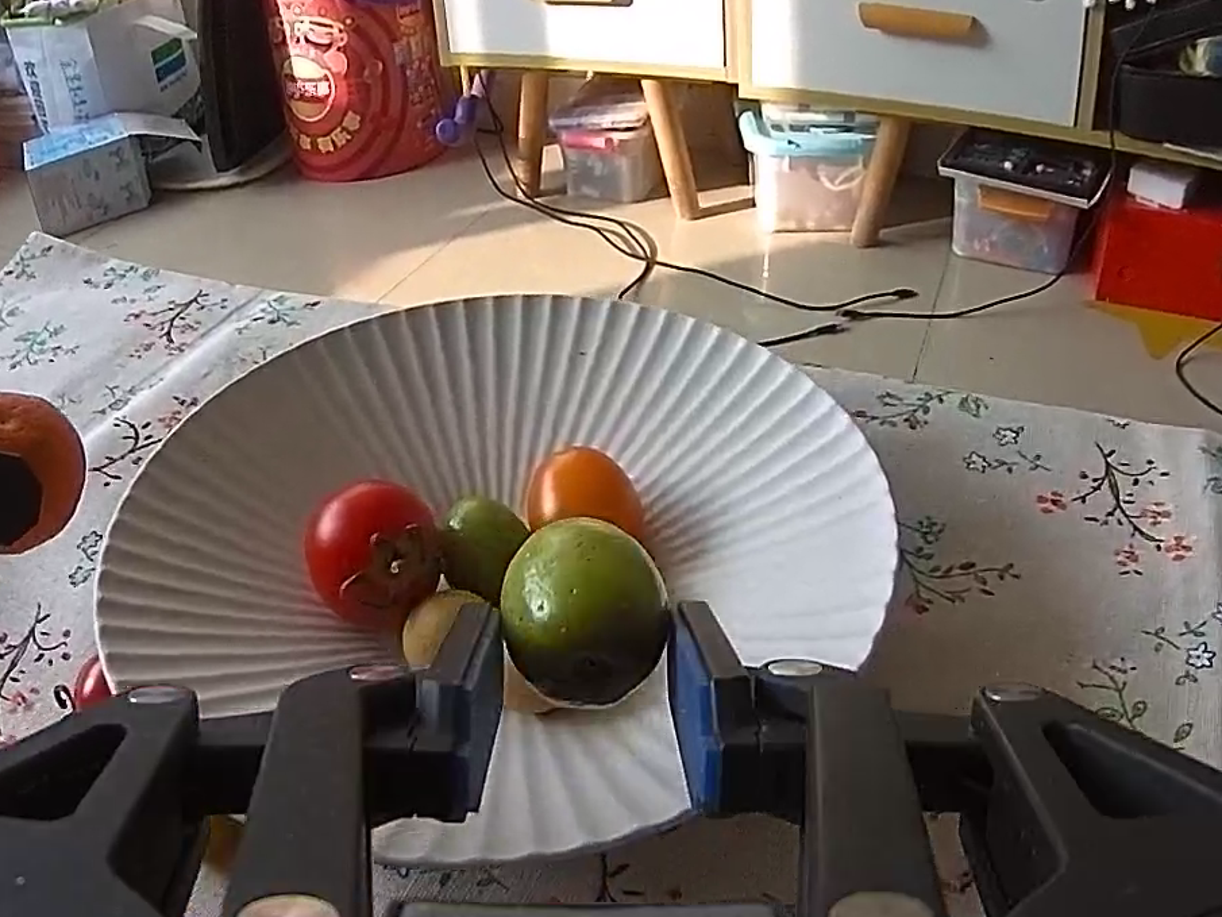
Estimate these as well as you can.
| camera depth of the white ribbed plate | 27.0 centimetres |
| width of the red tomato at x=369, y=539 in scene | 3.5 centimetres |
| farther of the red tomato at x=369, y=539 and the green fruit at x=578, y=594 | the red tomato |
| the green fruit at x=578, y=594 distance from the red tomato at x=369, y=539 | 11.2 centimetres |
